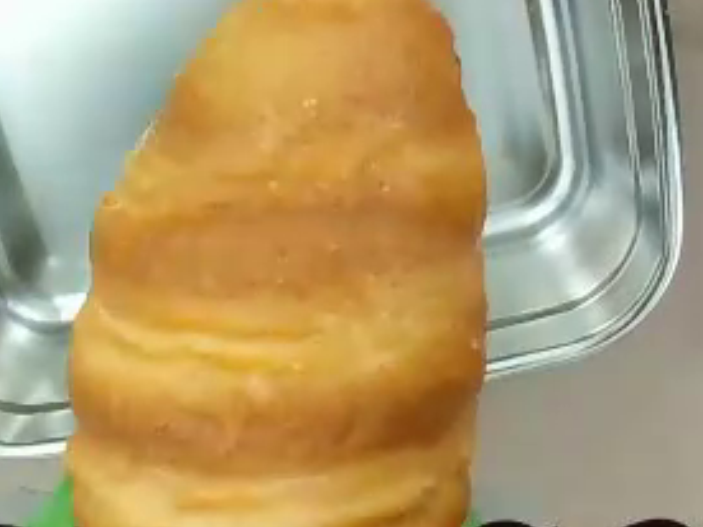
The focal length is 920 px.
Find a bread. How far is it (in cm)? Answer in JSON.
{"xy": [276, 355], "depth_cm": 9.6}
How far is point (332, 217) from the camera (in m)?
0.098
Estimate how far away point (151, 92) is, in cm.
23.3
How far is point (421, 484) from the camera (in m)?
0.100
